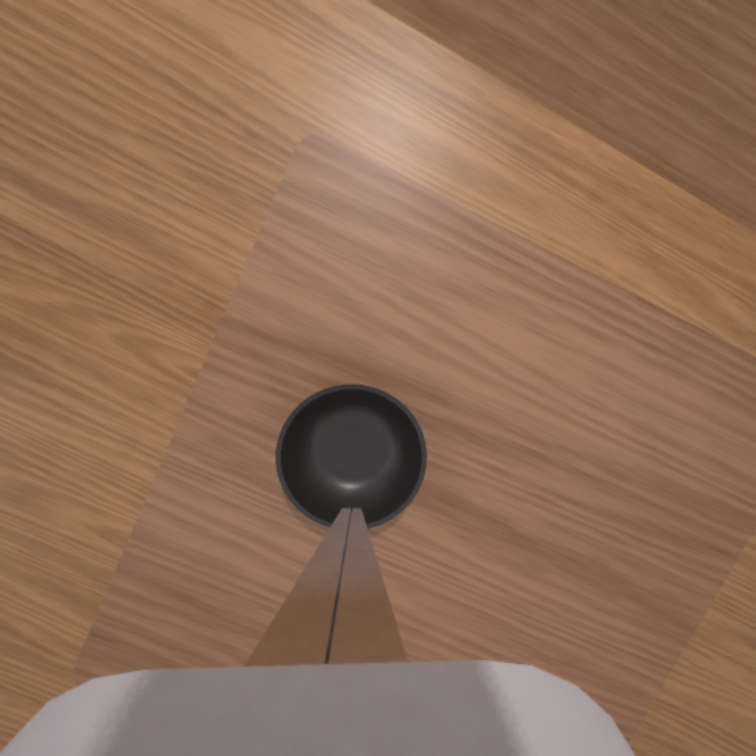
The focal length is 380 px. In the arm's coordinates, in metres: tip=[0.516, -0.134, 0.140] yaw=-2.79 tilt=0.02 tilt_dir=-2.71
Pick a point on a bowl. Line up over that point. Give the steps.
Bowl: pixel (351, 455)
Spot straight below the gripper: (356, 451)
Offset right in the image ≈ -0.003 m
Offset up in the image ≈ -0.003 m
Image right, in the arm's axes = (cos(yaw), sin(yaw)) = (cos(-2.79), sin(-2.79)) = (-0.939, -0.344)
Image up, in the arm's axes = (-sin(yaw), cos(yaw)) = (0.344, -0.939)
Move = offset right × image right + offset up × image up = -0.003 × (-0.939, -0.344) + (-0.003) × (0.344, -0.939) = (0.002, 0.004) m
Goal = tip + move = (0.516, -0.134) + (0.002, 0.004) = (0.518, -0.130) m
Distance to move = √(0.002² + 0.004²) = 0.004 m
Lined up already (within 0.02 m)? 0.004 < 0.02, so yes
